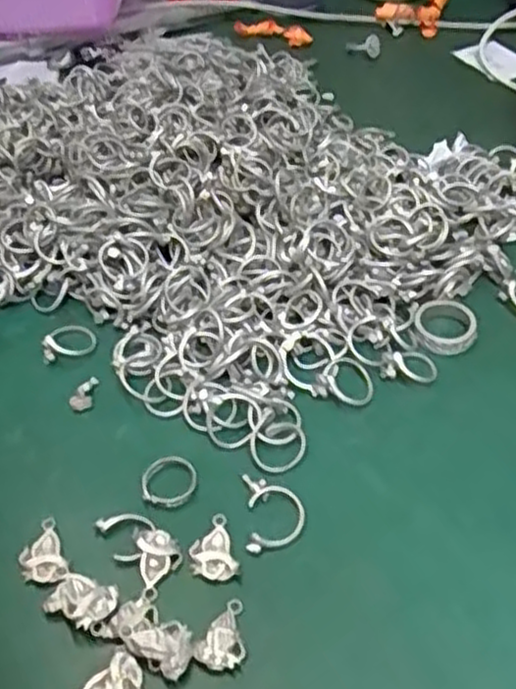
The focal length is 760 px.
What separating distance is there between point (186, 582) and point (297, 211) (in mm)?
186

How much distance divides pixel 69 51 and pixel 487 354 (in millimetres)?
371

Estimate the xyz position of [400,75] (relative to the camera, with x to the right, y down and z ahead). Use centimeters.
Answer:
(10.3, -19.4, 53.4)

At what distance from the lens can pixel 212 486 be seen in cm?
29.0

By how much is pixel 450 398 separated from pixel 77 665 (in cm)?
17.2

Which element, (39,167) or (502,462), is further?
(39,167)

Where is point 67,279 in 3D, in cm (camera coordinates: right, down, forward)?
(-8.9, -3.1, 35.2)

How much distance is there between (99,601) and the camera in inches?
9.95

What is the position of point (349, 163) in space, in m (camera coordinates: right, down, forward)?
(0.050, -0.098, 0.402)

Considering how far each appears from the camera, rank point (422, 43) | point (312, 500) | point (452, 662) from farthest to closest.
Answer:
point (422, 43) > point (312, 500) > point (452, 662)

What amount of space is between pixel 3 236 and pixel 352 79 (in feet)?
0.93

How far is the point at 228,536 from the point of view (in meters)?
0.27

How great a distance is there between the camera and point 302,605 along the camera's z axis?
259 mm

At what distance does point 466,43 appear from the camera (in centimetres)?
55.6

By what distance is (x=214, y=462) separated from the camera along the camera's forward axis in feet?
0.98

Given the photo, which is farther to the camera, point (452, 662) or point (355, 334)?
point (355, 334)

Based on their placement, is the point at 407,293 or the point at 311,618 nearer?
the point at 311,618

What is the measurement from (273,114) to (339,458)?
0.23 m

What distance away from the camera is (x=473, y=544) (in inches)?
10.72

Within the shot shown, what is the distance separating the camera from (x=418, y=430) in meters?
0.31

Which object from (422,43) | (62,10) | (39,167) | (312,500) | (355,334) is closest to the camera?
(312,500)

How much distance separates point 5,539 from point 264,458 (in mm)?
99

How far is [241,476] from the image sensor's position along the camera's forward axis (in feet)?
0.95
